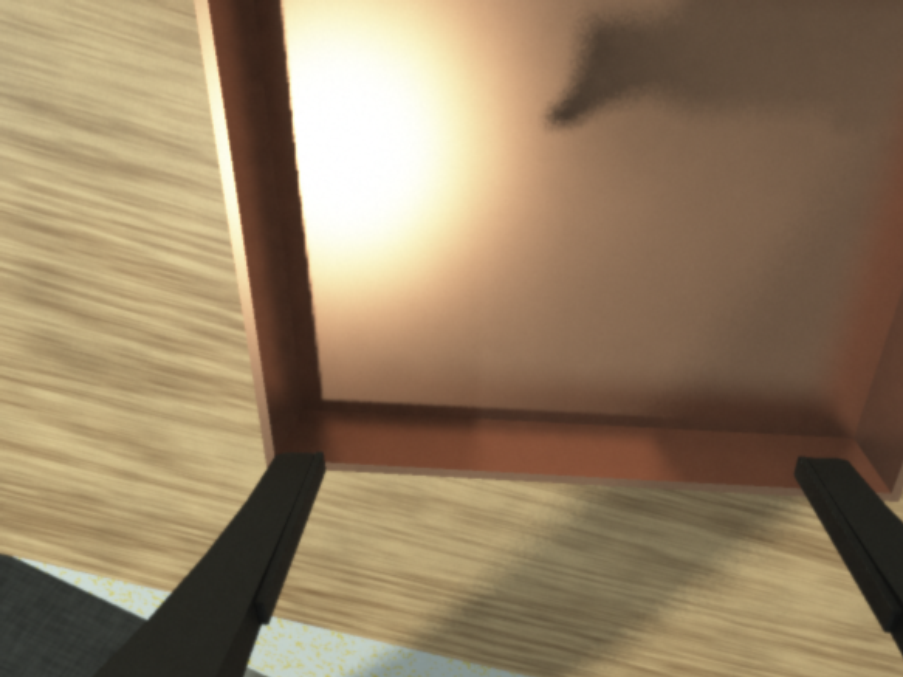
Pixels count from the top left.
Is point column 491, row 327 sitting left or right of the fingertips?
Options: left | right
left
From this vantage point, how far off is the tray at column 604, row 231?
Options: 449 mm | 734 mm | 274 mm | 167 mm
274 mm
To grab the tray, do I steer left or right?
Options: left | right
right
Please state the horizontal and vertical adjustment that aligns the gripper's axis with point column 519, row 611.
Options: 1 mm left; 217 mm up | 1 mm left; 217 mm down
1 mm left; 217 mm down
